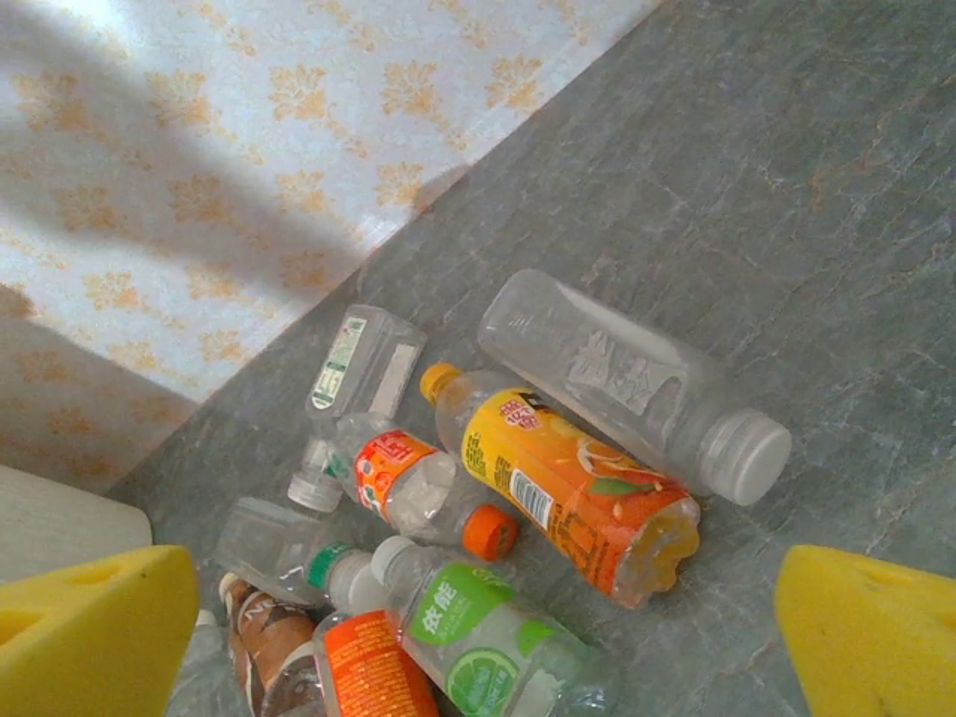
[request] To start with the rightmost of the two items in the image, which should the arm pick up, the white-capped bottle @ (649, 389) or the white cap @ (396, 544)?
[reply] the white-capped bottle
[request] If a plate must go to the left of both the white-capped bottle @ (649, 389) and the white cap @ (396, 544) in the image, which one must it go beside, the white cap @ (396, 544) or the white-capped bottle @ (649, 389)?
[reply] the white cap
